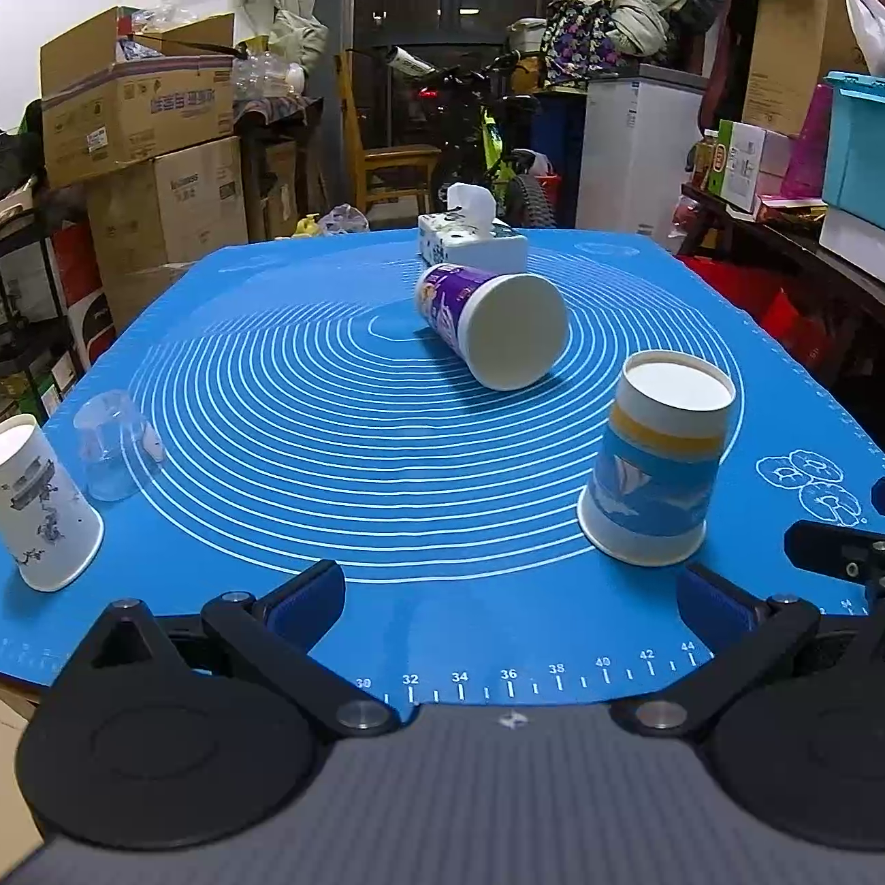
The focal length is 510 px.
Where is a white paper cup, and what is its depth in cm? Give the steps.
Location: (643, 502)
Edges: (631, 563), (678, 353)
Size in pixels = √((678 − 631)² + (563 − 353)²) = 215 px
Real size ≈ 10.0 cm
Distance = focal length × real size ÷ size in pixels = 510 × 10.0 ÷ 215 = 23.7 cm
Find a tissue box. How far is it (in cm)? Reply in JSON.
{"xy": [446, 241], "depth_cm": 47.7}
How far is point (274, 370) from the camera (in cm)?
36.2
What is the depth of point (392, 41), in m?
2.290
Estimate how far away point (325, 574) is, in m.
0.126
